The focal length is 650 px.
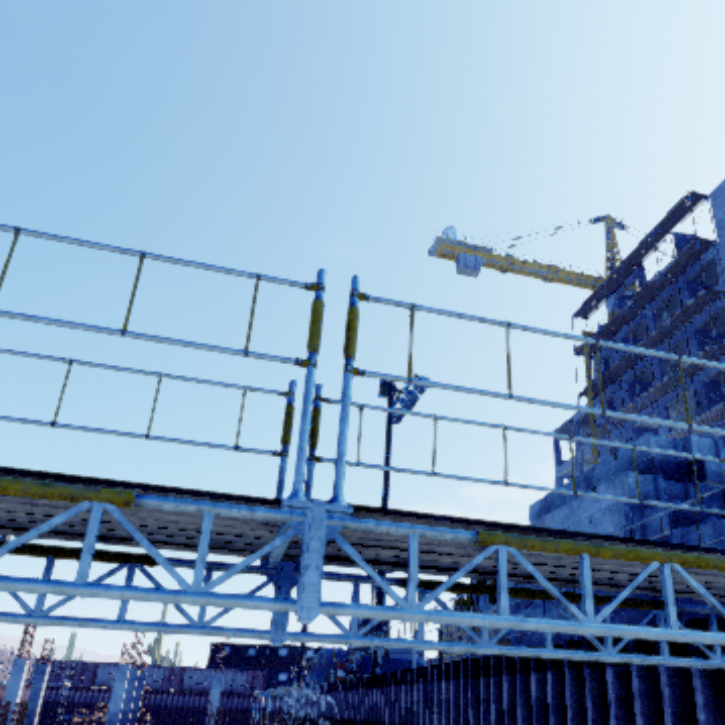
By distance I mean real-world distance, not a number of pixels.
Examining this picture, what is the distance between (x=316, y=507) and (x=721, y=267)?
4583cm

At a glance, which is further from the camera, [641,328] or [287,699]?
[641,328]

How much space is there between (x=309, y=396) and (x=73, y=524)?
5.41 feet

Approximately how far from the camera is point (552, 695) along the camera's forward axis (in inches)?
320

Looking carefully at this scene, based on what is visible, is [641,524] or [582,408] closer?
[582,408]

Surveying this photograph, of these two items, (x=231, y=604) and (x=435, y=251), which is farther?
(x=435, y=251)

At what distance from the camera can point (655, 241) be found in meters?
48.7

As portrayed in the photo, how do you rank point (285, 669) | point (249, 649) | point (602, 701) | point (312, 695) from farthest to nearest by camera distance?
point (249, 649)
point (285, 669)
point (312, 695)
point (602, 701)

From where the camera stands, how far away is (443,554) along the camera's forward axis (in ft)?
13.4

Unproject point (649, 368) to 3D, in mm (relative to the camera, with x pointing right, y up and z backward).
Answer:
(22455, -667, -49099)

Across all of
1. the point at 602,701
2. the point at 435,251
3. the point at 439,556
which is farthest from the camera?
the point at 435,251

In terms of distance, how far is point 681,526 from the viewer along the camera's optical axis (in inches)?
286

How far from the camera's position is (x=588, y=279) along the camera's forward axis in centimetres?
7660

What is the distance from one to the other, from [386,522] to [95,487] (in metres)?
1.39

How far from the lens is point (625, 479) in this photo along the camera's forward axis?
8.67m

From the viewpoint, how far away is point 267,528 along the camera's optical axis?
365 cm

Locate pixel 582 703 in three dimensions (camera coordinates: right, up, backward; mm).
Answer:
(2783, -4318, -7564)

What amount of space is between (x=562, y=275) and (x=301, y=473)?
3096 inches

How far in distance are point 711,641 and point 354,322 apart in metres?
2.66

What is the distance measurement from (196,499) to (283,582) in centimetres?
139

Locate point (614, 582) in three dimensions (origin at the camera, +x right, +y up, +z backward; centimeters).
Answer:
(189, -165, -455)

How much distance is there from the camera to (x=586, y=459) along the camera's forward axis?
183ft

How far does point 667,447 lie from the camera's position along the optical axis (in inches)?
368
